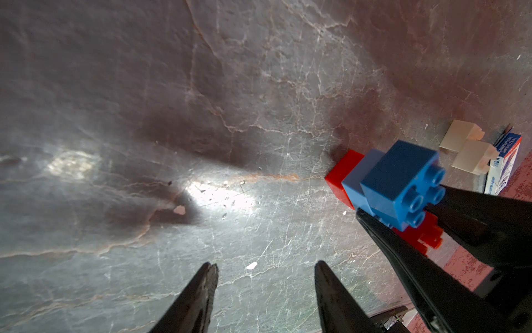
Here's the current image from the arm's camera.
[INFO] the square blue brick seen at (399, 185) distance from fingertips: 7.8 cm
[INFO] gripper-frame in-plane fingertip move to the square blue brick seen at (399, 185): right by 6.5 cm, then up by 3.9 cm
